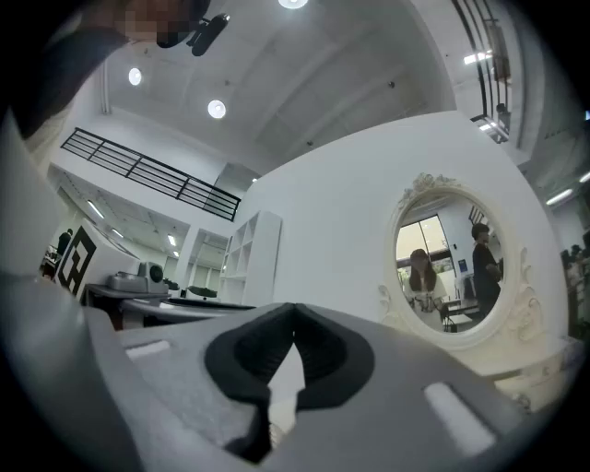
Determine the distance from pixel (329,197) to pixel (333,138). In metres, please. 4.309 m
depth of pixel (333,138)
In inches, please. 158.3 in
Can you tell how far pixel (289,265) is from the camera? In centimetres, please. 111.0 cm
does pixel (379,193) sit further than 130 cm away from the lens no
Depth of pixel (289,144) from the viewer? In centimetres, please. 434.8 cm
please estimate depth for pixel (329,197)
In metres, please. 1.044 m
